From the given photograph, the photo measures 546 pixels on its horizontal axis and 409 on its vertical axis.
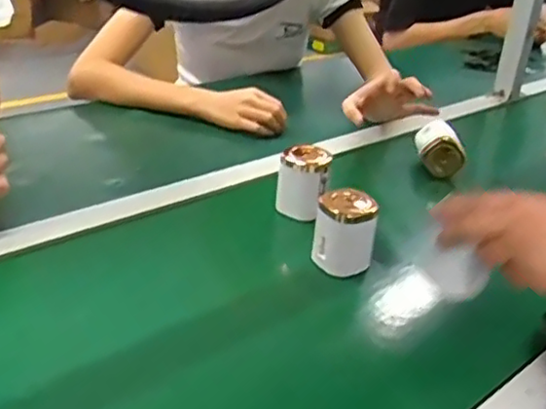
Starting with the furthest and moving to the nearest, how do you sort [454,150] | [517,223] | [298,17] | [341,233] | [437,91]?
[437,91] → [298,17] → [454,150] → [341,233] → [517,223]

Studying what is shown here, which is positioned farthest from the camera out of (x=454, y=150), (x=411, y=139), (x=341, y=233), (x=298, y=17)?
(x=298, y=17)

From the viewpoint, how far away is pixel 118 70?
1022 millimetres

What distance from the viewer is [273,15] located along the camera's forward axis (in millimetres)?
1123

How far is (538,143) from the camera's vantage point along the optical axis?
1.102m

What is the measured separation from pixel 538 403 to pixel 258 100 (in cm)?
56.5

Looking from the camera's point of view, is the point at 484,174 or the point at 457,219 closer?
the point at 457,219

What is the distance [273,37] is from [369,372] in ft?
2.177

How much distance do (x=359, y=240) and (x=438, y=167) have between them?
306 mm

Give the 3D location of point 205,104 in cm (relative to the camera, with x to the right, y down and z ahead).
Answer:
(-9.7, -14.5, 96.5)

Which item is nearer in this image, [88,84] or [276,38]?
[88,84]

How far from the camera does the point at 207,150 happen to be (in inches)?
39.26

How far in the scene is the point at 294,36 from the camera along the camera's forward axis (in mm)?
1162

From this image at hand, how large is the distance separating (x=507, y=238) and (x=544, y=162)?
2.166ft

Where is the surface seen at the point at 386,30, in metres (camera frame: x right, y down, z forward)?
(0.305, -0.466, 1.748)

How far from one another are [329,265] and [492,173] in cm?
64.1

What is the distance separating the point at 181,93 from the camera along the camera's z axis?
0.987 m

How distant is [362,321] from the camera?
2.220 feet

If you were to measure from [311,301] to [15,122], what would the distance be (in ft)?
1.774

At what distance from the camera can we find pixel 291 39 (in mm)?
1167

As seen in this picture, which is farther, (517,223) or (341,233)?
(341,233)

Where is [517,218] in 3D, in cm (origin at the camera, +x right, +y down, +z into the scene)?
(18.7, 1.1, 49.9)

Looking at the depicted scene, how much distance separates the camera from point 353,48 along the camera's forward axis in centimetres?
113.8
